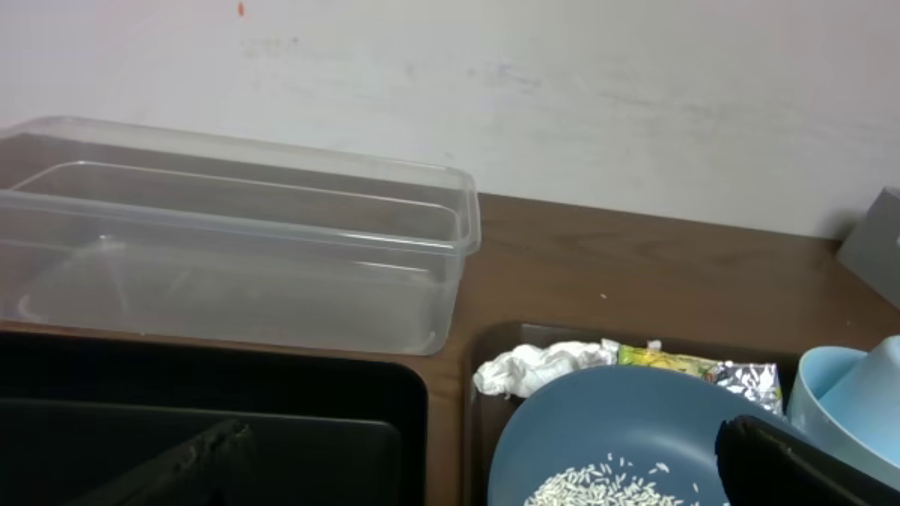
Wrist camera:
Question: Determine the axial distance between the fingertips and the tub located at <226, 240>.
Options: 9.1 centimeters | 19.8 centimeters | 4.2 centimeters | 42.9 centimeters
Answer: 19.8 centimeters

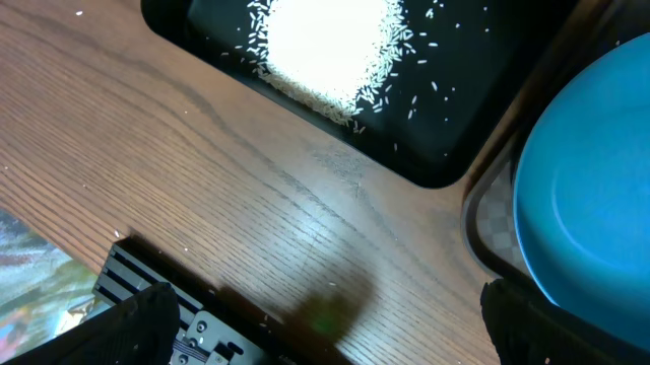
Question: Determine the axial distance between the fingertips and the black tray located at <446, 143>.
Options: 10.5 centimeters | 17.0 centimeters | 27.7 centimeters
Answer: 17.0 centimeters

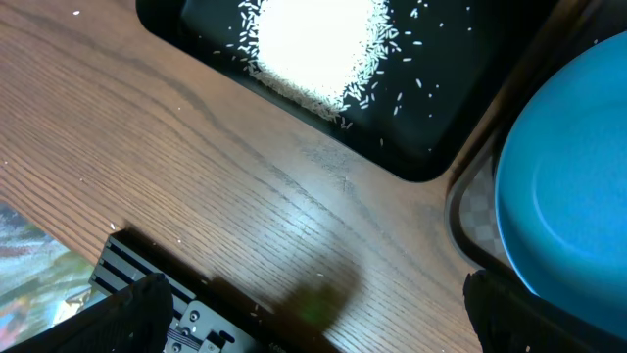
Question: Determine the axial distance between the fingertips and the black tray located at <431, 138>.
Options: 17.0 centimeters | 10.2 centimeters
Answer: 17.0 centimeters

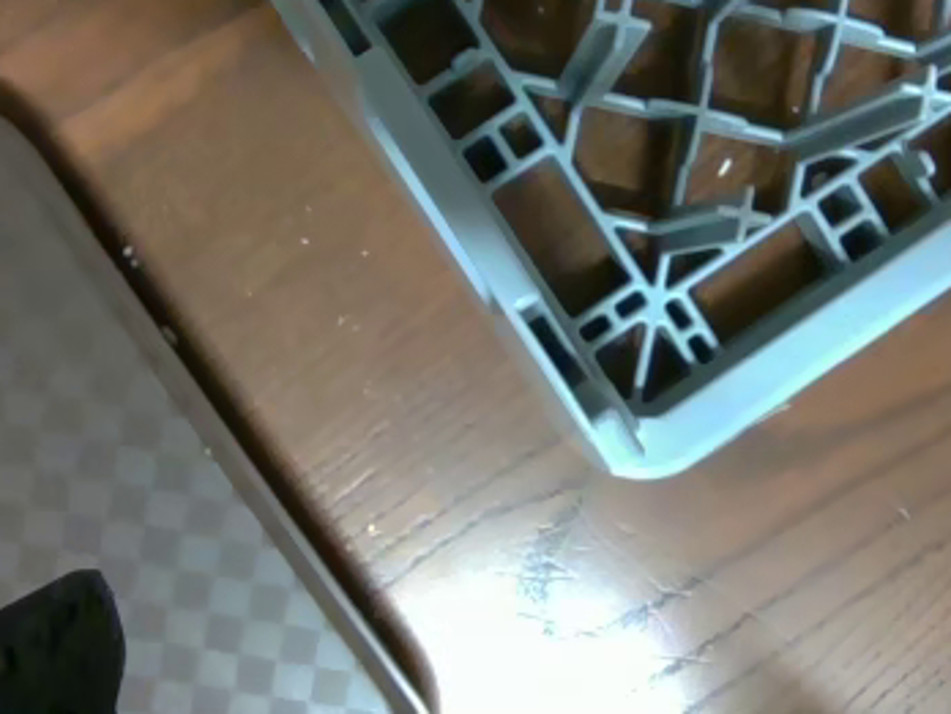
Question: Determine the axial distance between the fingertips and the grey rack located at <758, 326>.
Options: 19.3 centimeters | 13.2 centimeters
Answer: 19.3 centimeters

